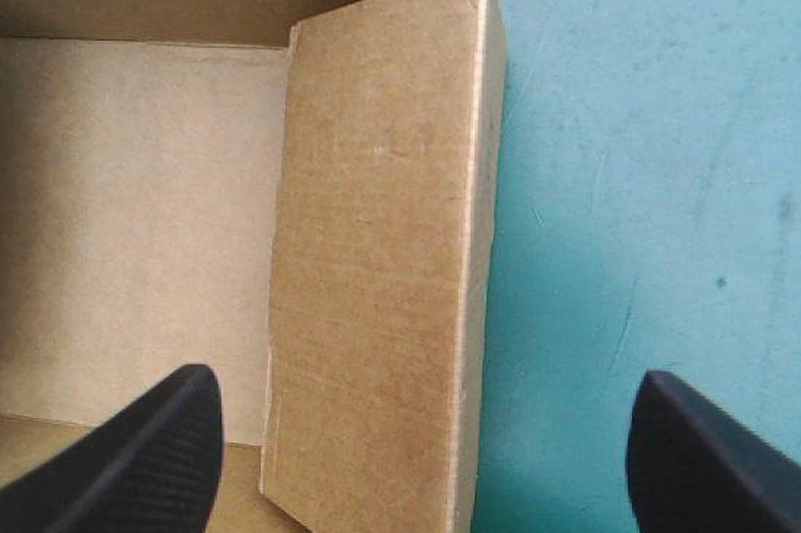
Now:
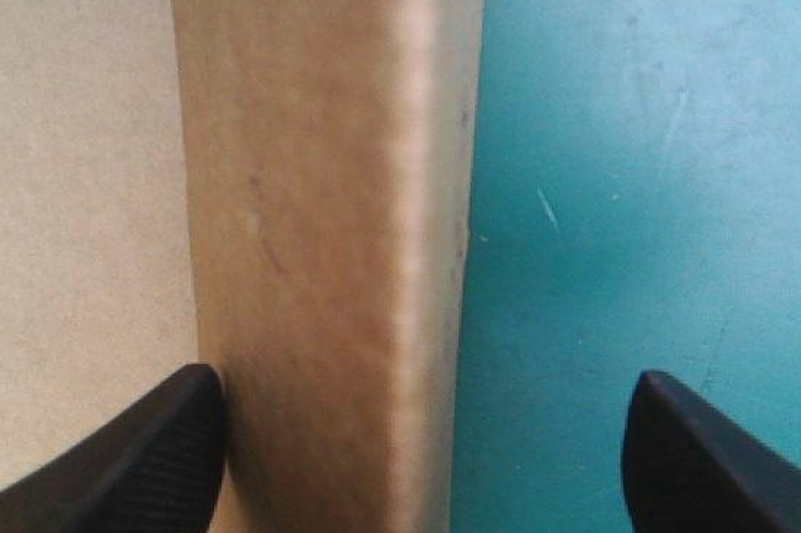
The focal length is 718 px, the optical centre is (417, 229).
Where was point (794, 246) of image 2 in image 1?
[668, 234]
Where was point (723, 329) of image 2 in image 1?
[635, 281]
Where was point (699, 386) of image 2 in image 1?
[625, 316]
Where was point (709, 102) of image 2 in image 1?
[618, 158]
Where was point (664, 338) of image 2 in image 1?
[603, 287]
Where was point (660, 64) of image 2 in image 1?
[592, 140]
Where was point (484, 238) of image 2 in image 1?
[504, 229]
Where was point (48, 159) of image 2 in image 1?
[277, 186]
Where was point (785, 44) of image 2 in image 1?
[652, 131]
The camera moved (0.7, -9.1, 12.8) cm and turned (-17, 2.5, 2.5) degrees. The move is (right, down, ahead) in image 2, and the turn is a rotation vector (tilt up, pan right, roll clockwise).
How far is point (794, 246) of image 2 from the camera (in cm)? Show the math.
Match in image 1: (668, 234)
Lens distortion: small
Corrected for the turn = (668, 234) rotated by (17, -2.5, -2.5) degrees = (639, 6)
Parallax in y = 6 - 246 = -240 px
Pixels from centre = 6 - 229 = -223 px
Depth = (focal length * move down - pixels from centre * move ahead) / parallax = (718 * (-9.1) - (-223) * 12.8) / (-240) = (-6533.8 - (-2854.4)) / (-240) = -3679.4 / (-240) = 15.3 cm
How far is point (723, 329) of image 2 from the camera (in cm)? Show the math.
Match in image 1: (635, 281)
Lens distortion: small
Corrected for the turn = (635, 281) rotated by (17, -2.5, -2.5) degrees = (603, 57)
Parallax in y = 57 - 329 = -272 px
Pixels from centre = 57 - 229 = -172 px
Depth = (focal length * move down - pixels from centre * move ahead) / parallax = (718 * (-9.1) - (-172) * 12.8) / (-272) = (-6533.8 - (-2201.6)) / (-272) = -4332.2 / (-272) = 15.9 cm
